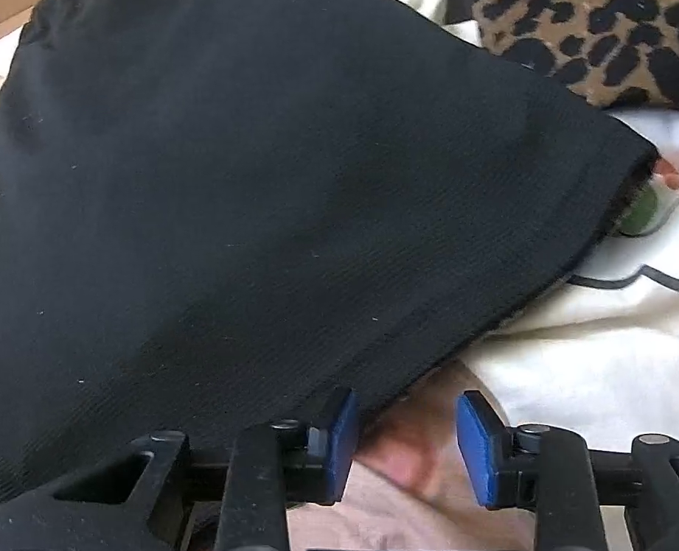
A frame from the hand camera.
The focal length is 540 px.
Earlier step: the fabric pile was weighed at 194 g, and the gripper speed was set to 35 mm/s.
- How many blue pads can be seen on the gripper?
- There are two blue pads on the gripper.
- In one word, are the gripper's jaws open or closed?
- Open
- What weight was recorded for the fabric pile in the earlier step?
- The fabric pile was recorded as weighing 194 g.
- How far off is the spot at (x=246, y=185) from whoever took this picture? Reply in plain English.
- Somewhere near 23.8 cm.
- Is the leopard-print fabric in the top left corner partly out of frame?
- The leopard-print fabric is partly out of frame, but it is in the top right corner, not the top left.
